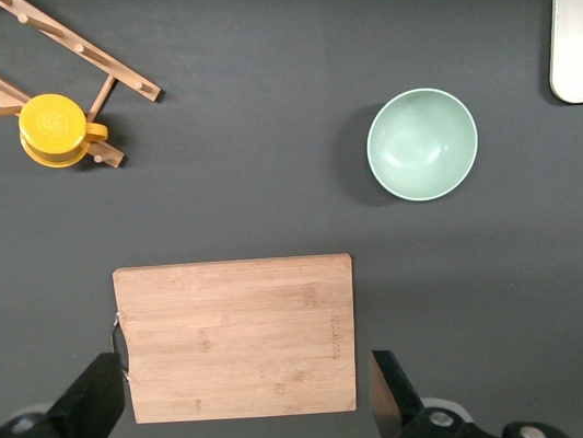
Under 400 mm from the camera, point (470, 383)? Yes or no?
No.

What depth does the camera see point (491, 325) at? I need it in mm.
627 mm.

Is point (433, 98) in excess of 1000 mm from the lens? Yes or no?
No.

